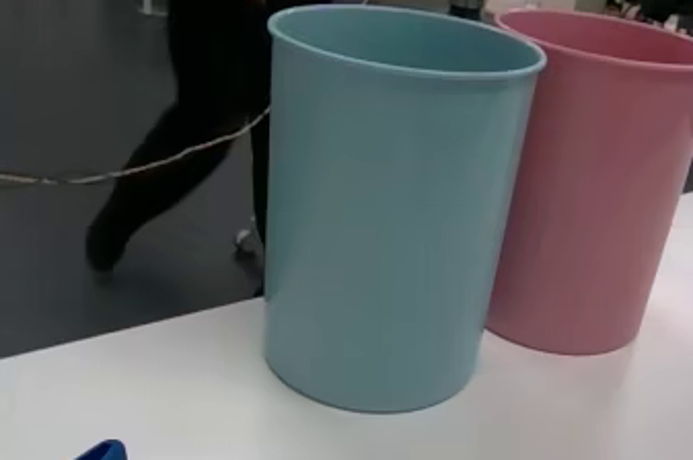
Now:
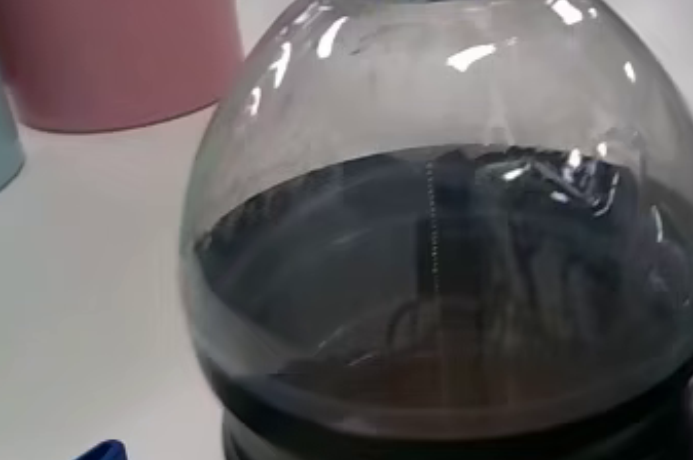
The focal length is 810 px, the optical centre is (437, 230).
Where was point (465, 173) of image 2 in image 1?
out of view
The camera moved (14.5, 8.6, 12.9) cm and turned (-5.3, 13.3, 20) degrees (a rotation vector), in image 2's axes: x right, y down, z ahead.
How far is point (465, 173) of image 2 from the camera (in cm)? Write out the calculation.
Same point in image 1: out of view, so can't triangulate
Estimated depth ≈ 8.7 cm
